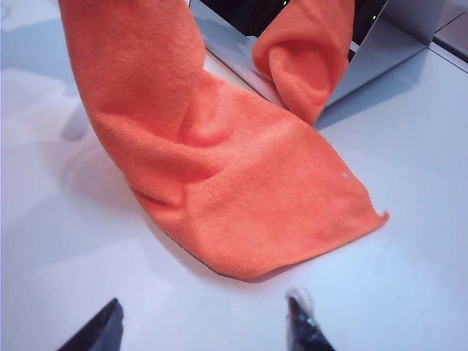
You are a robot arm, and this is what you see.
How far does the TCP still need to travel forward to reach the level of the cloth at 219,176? About 148 millimetres.
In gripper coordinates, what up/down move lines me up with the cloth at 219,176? 49 millimetres down.
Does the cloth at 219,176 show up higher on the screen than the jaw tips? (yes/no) Yes.
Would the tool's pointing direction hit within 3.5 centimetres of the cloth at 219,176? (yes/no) No.
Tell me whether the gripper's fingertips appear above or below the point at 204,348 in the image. Above.
